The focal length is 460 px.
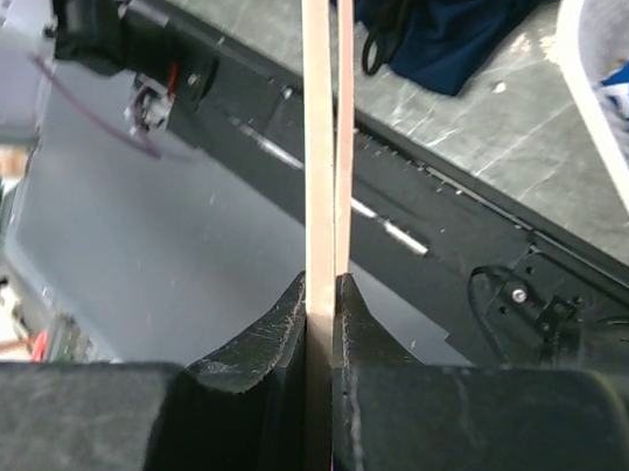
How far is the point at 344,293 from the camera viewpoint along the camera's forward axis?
0.389 feet

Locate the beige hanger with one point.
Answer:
[319,120]

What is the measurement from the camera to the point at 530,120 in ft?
1.169

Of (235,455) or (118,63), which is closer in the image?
(235,455)

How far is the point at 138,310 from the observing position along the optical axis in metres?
0.680

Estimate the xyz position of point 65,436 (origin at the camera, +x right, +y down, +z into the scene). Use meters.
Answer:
(-0.017, 0.014, 0.032)

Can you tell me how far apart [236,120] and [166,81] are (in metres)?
0.131

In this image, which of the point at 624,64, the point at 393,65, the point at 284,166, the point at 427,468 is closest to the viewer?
the point at 427,468

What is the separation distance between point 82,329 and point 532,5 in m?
0.775

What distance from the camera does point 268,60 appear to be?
1.676ft

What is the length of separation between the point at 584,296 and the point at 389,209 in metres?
0.181

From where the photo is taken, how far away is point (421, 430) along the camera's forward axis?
0.031m

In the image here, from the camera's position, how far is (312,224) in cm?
11.6

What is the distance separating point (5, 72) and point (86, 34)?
387mm

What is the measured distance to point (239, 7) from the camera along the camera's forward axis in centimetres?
52.9

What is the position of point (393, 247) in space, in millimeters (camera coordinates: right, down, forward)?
(76, 12, 434)

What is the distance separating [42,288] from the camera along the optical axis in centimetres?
84.8

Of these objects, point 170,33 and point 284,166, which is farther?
point 170,33
